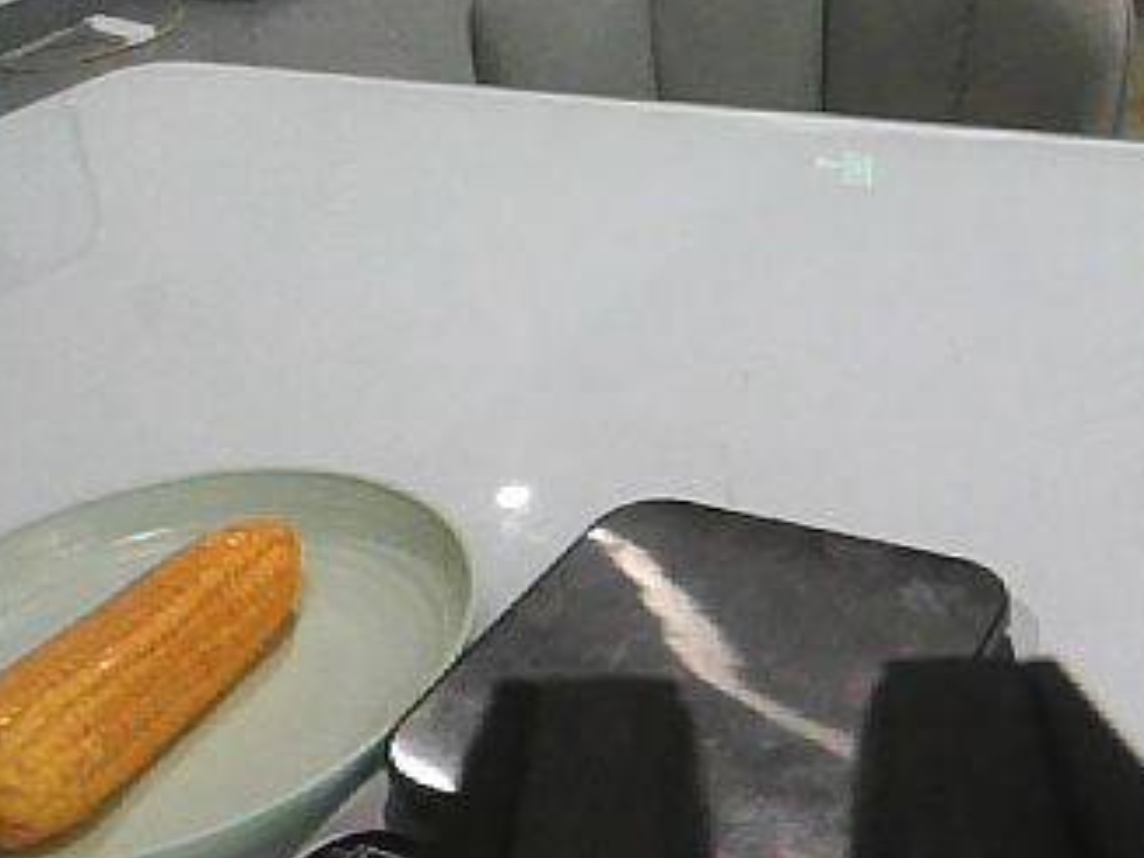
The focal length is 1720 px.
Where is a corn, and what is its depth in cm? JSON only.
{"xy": [92, 705], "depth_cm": 48.1}
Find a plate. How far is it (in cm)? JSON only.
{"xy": [271, 758], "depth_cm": 50.2}
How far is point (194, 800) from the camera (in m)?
0.489
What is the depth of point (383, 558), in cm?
58.6
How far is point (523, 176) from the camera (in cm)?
94.8
